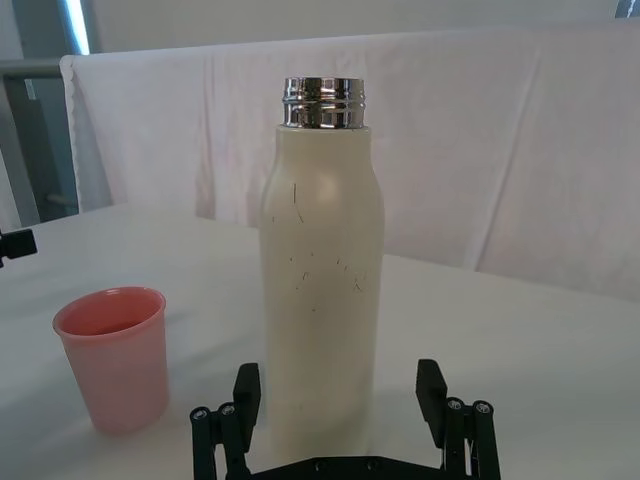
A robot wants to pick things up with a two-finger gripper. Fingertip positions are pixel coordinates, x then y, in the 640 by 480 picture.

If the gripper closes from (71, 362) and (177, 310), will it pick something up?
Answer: No

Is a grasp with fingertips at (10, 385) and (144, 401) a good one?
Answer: No

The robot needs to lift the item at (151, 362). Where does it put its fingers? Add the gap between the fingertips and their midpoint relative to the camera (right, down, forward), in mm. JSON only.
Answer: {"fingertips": [[42, 367], [184, 330]], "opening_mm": 89, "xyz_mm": [-141, 70, 270]}

